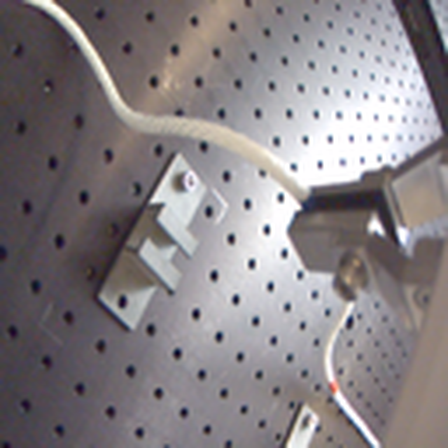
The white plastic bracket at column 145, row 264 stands three centimetres high.
